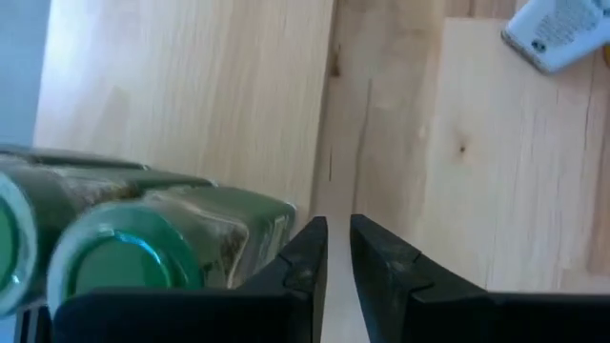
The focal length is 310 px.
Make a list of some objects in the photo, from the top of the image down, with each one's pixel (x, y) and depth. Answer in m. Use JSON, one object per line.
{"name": "white plastic device", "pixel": [551, 34], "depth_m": 0.167}
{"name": "light wooden board", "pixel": [230, 91], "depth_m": 0.184}
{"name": "light wooden board", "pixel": [435, 131], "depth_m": 0.207}
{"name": "green lid spice jar", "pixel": [36, 204], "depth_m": 0.082}
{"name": "green lid spice jar", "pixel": [179, 237], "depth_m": 0.075}

